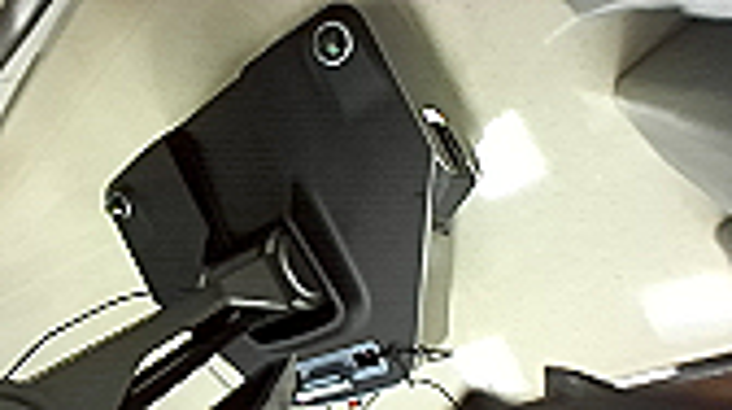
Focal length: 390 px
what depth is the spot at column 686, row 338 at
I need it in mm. approx. 777 millimetres
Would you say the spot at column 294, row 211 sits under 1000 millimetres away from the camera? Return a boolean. true
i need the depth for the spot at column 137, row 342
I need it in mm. approx. 432 millimetres
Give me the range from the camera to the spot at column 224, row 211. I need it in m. approx. 0.713 metres
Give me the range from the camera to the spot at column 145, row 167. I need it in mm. approx. 718 millimetres
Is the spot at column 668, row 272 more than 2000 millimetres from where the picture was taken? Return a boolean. false
